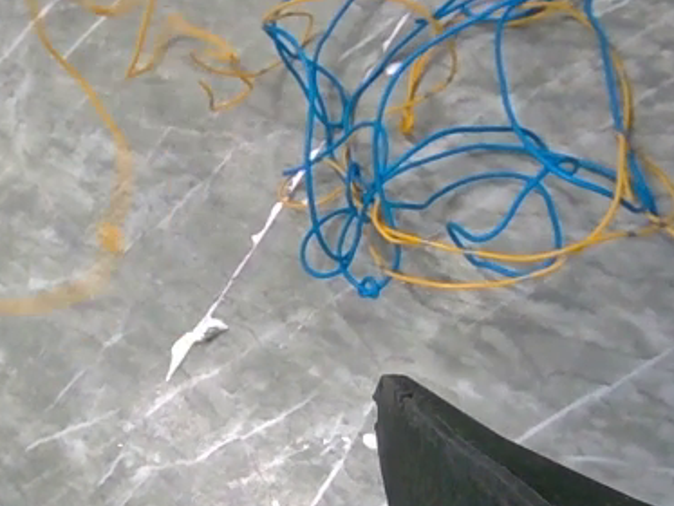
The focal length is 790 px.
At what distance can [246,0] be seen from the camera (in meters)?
0.343

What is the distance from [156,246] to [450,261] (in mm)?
125

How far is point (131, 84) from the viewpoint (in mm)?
354

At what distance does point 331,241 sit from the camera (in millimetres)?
312

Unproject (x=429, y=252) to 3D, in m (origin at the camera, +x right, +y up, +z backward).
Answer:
(0.032, 0.000, -0.300)

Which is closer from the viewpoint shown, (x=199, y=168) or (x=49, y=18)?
(x=199, y=168)

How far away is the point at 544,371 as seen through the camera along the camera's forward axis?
0.920 feet

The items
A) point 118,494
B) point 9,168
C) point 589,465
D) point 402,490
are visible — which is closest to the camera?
point 402,490

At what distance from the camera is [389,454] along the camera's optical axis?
140 millimetres

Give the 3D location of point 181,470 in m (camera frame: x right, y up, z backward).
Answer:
(-0.064, -0.089, -0.312)

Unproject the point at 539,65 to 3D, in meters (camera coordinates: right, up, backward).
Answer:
(0.070, 0.066, -0.301)

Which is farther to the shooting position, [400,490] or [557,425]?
[557,425]

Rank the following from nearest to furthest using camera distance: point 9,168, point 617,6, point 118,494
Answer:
point 617,6, point 118,494, point 9,168

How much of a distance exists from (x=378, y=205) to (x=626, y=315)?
0.093 meters

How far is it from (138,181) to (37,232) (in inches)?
2.31

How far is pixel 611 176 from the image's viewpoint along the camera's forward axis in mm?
286

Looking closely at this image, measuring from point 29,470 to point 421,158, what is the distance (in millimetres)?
218

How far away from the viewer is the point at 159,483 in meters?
0.314

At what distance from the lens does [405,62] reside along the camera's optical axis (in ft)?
1.037

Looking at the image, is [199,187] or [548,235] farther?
[199,187]

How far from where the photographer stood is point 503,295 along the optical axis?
0.289m

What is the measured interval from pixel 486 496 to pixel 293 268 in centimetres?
22.4

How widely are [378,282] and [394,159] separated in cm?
4.8
